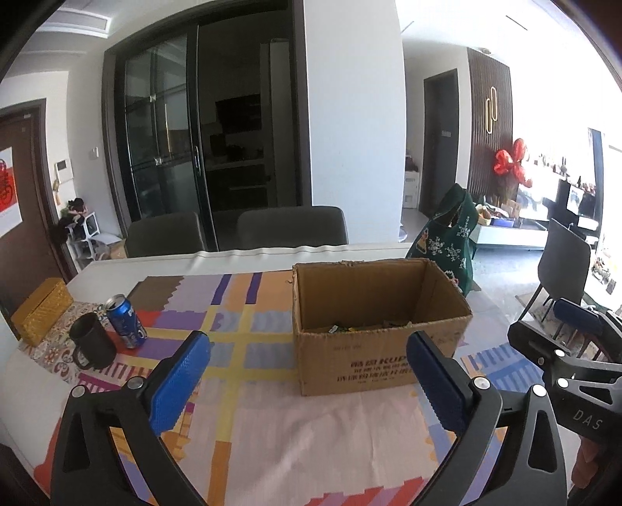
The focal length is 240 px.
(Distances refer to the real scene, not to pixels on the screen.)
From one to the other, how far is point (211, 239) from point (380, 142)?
4.409 ft

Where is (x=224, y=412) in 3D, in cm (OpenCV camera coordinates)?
(-12.7, 22.4, 29.8)

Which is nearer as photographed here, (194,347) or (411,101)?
(194,347)

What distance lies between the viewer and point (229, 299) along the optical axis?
1.780 feet

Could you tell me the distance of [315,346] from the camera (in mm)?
256

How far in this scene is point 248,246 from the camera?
30.94 inches

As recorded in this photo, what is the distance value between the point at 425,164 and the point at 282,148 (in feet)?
8.54

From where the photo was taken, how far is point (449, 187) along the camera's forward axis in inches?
106.38

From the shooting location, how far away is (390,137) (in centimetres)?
124.7

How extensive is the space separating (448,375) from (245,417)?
0.32 metres

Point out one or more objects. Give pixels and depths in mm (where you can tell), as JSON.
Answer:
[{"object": "black mug", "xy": [92, 345]}, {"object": "blue soda can", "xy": [126, 320], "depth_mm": 360}]

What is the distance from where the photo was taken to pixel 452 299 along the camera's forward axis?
0.30 m

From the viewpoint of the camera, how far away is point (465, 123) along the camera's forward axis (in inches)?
71.45

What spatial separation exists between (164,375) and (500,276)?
2561 mm

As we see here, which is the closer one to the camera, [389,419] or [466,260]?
[389,419]

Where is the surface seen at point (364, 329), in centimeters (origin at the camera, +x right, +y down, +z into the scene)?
(10.7, 12.3, 43.5)

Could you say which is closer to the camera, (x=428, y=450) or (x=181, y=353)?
(x=181, y=353)

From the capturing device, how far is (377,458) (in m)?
0.23
